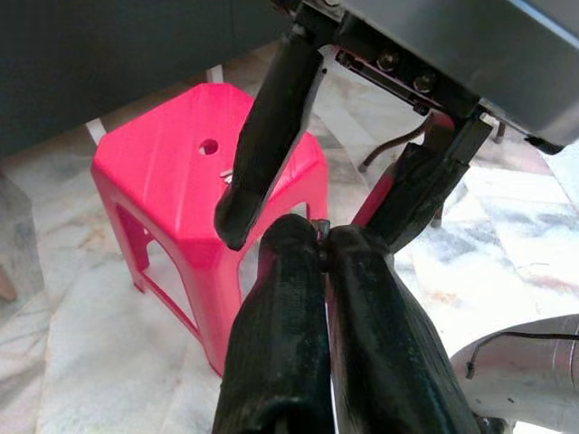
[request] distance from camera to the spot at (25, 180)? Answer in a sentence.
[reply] The spot at (25, 180) sits about 1.008 m away.
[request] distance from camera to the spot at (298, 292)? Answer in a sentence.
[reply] The spot at (298, 292) sits about 0.066 m away.
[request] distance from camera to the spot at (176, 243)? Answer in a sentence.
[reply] The spot at (176, 243) sits about 0.440 m away.
